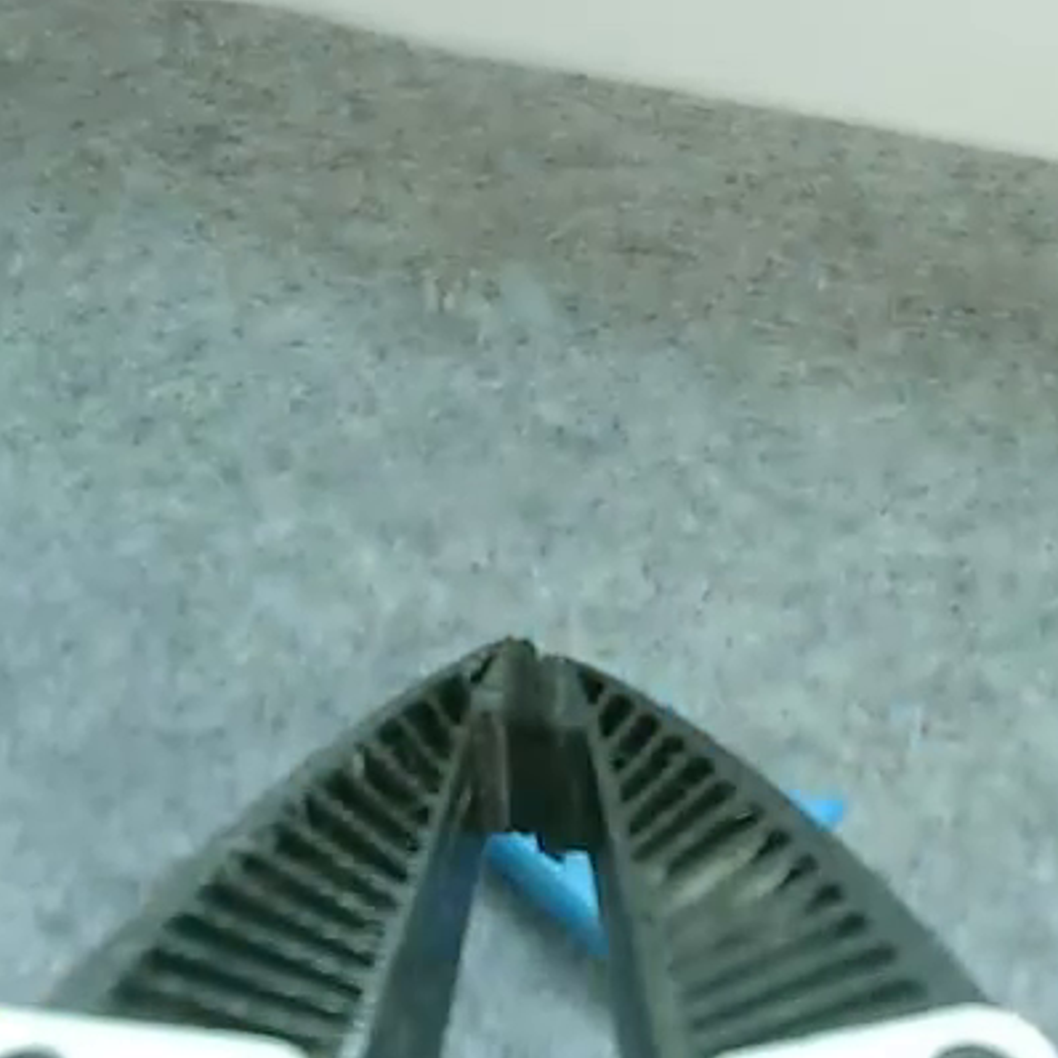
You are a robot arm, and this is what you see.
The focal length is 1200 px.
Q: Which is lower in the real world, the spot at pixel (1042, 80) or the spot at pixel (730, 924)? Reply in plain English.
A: It's the spot at pixel (1042, 80).
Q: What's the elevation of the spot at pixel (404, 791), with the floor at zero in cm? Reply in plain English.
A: It's 6.1 cm up.
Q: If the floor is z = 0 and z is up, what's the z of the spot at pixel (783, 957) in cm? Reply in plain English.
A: Its height is 6.9 cm.
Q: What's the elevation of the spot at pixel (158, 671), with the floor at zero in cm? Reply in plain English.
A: Its height is 0.0 cm.
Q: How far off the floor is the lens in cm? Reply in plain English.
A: It's 14.9 cm up.
